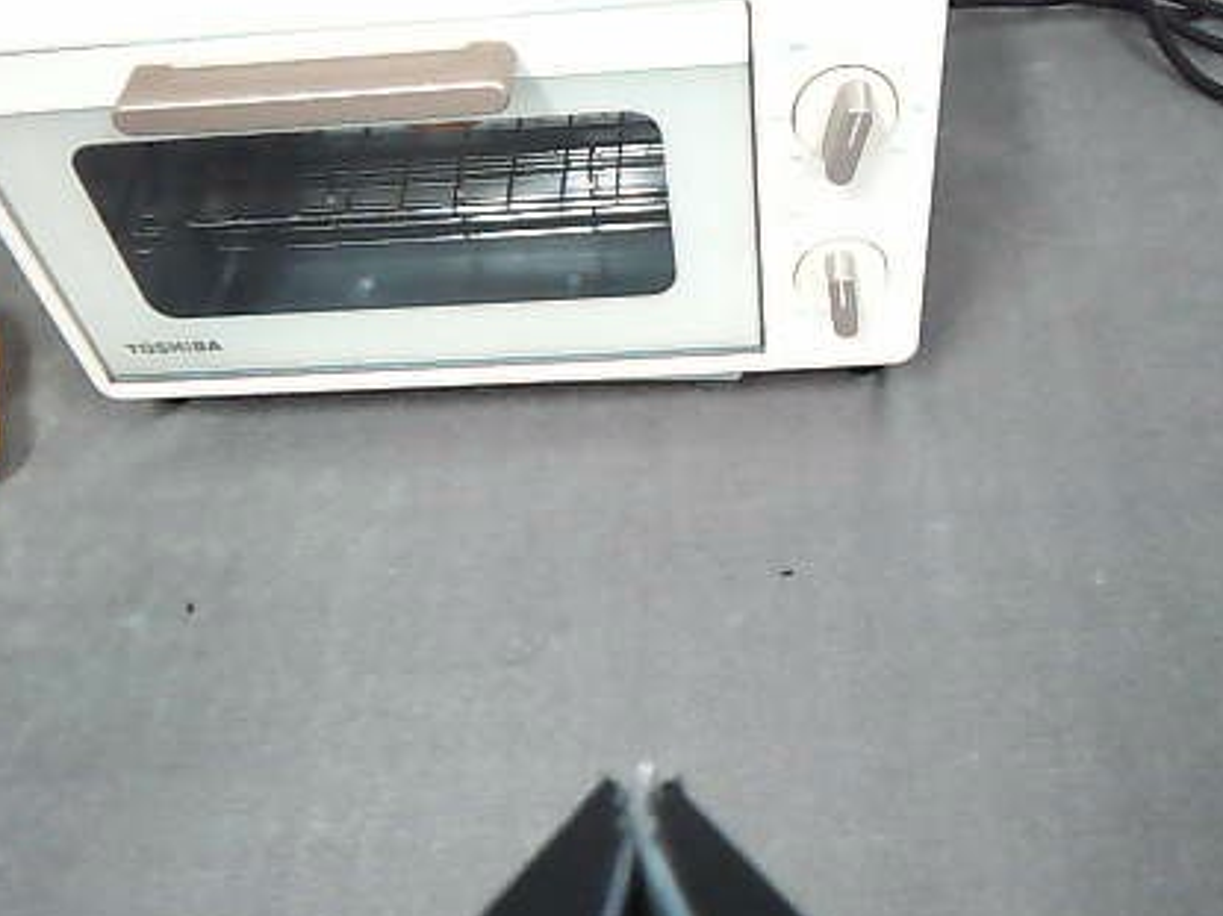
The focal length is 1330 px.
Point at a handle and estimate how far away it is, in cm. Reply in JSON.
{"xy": [458, 83], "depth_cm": 43.3}
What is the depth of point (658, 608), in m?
0.53
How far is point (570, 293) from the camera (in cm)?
54.1
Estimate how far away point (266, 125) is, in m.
0.45
